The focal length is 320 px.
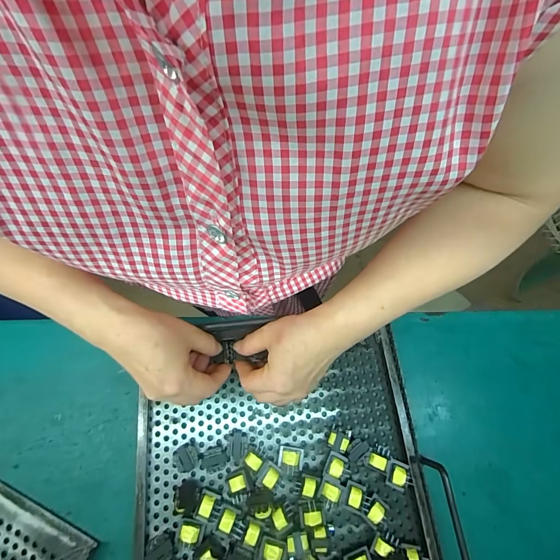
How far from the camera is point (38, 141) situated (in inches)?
5.31

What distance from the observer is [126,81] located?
0.387 ft

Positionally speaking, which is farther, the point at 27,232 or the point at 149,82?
the point at 27,232

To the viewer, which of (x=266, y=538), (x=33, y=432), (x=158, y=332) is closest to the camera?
(x=158, y=332)

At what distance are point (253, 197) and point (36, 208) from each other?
0.11 meters

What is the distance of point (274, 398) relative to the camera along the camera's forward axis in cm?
30.6

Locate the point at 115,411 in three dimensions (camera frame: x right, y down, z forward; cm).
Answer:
(-17.5, 14.0, 34.2)

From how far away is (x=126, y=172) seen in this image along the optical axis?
5.49 inches

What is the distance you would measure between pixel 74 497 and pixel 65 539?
3.2 cm

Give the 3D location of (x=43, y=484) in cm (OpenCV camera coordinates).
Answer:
(-23.0, 19.9, 31.4)

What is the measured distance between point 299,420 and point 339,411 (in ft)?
0.14

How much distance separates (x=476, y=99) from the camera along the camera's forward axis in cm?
13.1

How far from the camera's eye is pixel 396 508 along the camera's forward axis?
32.5 centimetres

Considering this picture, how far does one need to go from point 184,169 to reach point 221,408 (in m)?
0.27

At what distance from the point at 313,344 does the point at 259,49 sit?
219 mm

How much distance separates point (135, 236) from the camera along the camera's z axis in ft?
0.57

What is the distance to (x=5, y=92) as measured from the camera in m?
0.12

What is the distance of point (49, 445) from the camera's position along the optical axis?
12.93 inches

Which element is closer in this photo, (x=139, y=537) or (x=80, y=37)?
(x=80, y=37)

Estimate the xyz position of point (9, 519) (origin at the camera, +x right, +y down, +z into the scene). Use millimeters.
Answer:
(-252, 223, 300)

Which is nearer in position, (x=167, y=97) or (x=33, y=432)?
(x=167, y=97)

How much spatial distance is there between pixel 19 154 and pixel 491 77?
19.8 cm

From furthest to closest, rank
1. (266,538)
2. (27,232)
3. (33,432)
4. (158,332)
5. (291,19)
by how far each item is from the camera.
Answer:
(33,432) → (266,538) → (158,332) → (27,232) → (291,19)
